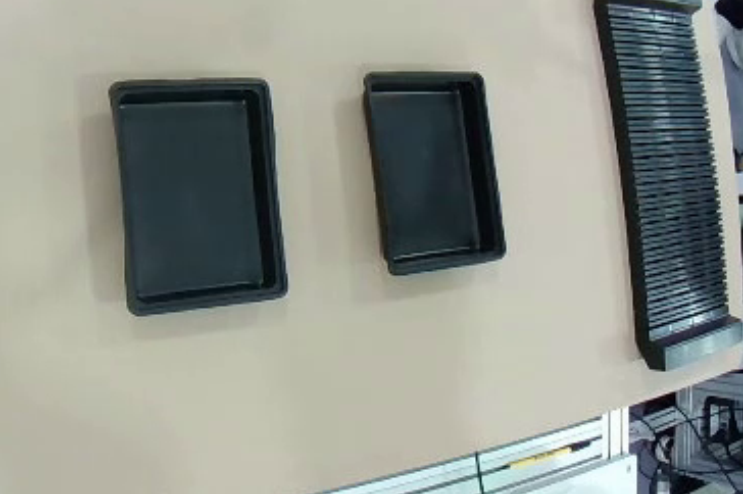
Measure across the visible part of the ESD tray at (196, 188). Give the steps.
Actual size ≈ 19.1 cm
Opposite edges: (187, 80), (208, 307)
Size in pixels = √((208 - 187)² + (307 - 80)²) = 228 px
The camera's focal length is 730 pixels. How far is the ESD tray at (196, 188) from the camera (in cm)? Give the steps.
Depth = focal length × actual size / size in pixels = 730 × 19.1 / 228 = 61.2 cm
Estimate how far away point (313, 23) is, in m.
0.657
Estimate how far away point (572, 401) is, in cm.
79.2
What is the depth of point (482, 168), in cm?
71.1
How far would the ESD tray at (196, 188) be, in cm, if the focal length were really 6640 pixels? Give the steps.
Depth = focal length × actual size / size in pixels = 6640 × 19.1 / 228 = 556.2 cm
